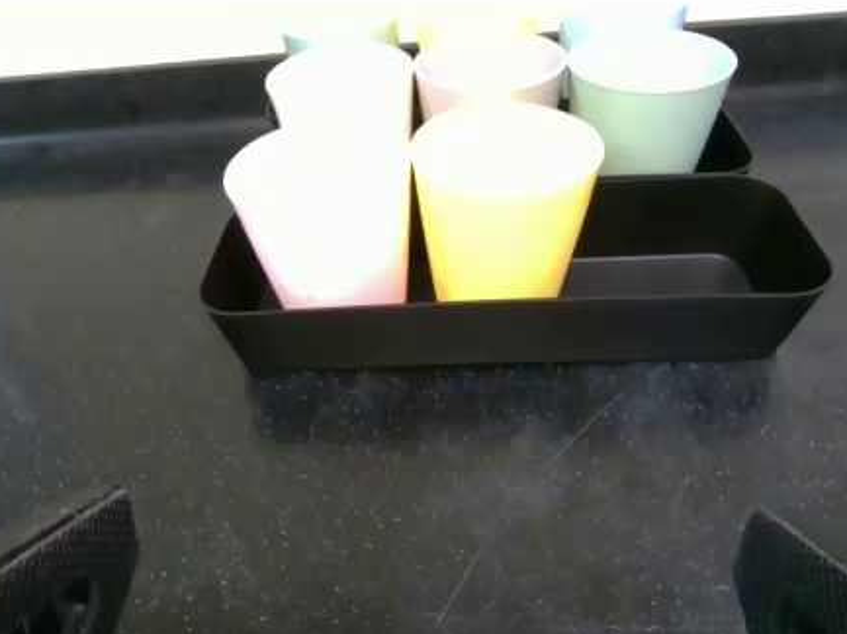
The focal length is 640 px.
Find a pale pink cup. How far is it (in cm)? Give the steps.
Pixel: (288, 190)
Opposite edges: (316, 135), (316, 306)
Size in the image = 306 - 135 = 171 px
Actual size: about 7.3 cm
Depth = focal length * actual size / size in the image = 640 * 7.3 / 171 = 27.3 cm
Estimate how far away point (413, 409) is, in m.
0.276
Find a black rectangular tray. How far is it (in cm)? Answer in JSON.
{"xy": [697, 278], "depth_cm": 31.5}
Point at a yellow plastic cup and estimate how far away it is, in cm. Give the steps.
Pixel: (505, 155)
Opposite edges: (506, 102), (514, 298)
Size in the image = sqrt((514 - 506)^2 + (298 - 102)^2) = 196 px
Actual size: about 8.6 cm
Depth = focal length * actual size / size in the image = 640 * 8.6 / 196 = 28.1 cm
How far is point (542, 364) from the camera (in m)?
0.286
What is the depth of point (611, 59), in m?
0.337
